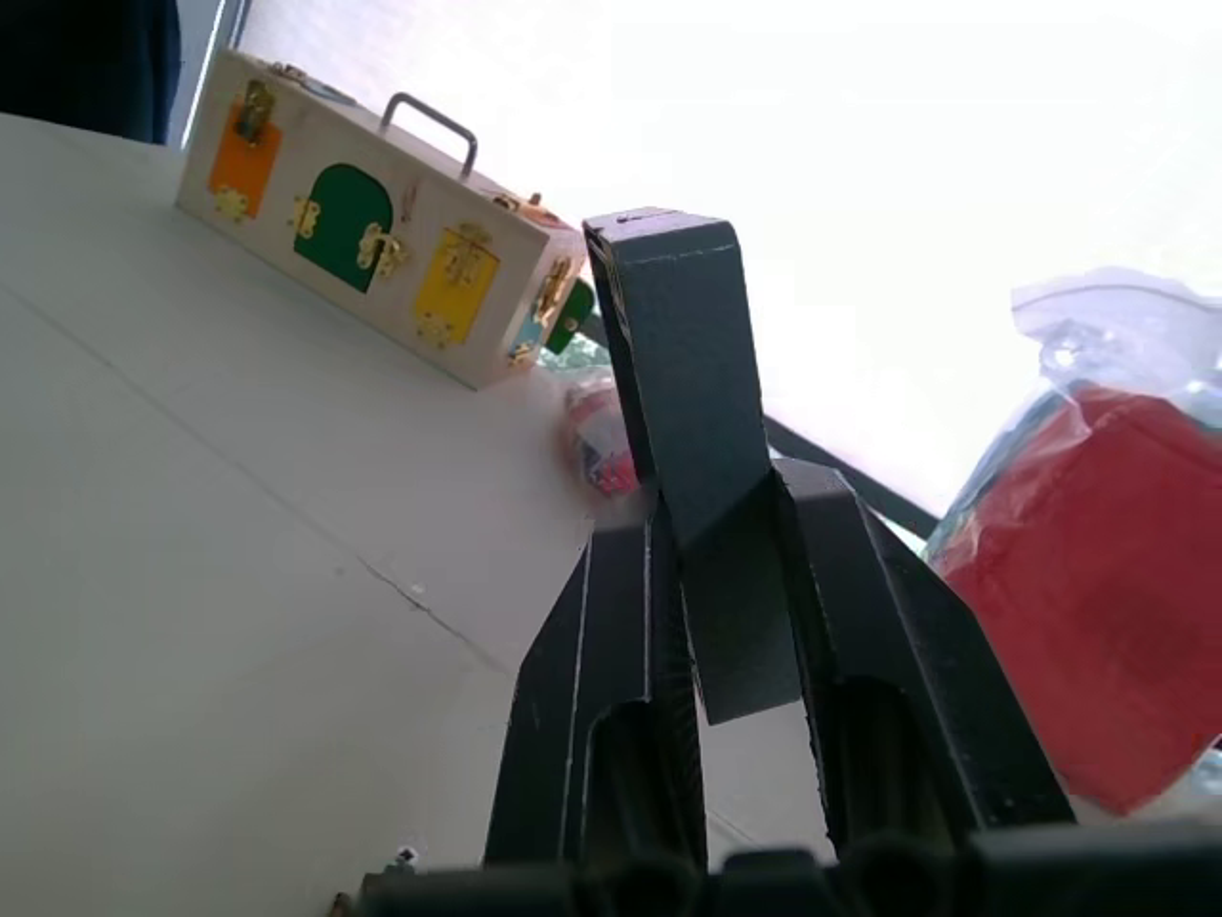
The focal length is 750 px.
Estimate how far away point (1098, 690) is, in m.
0.437
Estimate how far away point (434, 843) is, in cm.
22.6
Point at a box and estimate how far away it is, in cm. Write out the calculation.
Position in the image: (461, 268)
Edges: (203, 95), (558, 312)
Span in pixels = sqrt((558 - 203)**2 + (312 - 95)**2) = 416 px
Real span ~ 31.5 cm
Distance = focal length * real span / span in pixels = 750 * 31.5 / 416 = 56.8 cm
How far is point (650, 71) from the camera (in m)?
0.776
